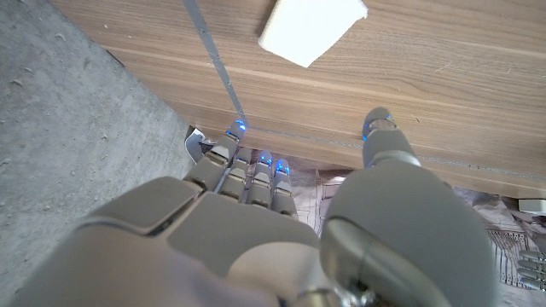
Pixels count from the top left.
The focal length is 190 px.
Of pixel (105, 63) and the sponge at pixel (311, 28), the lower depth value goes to the sponge at pixel (311, 28).
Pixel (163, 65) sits 351mm from the camera.
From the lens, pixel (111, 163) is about 410mm away.
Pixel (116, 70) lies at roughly 381mm from the camera.
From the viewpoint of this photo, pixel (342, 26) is 189mm away.
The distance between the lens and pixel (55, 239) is 331mm.
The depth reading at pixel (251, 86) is 364mm.
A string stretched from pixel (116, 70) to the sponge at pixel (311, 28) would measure 402mm.
